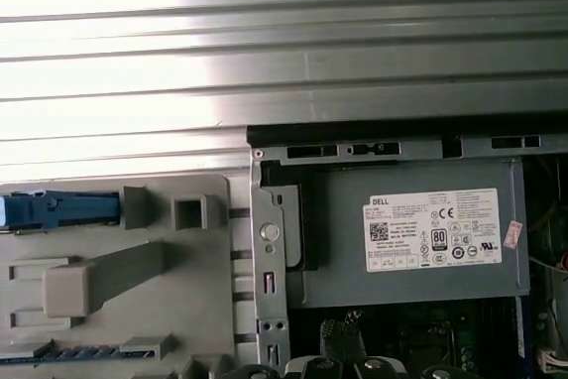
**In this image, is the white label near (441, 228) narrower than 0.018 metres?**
no

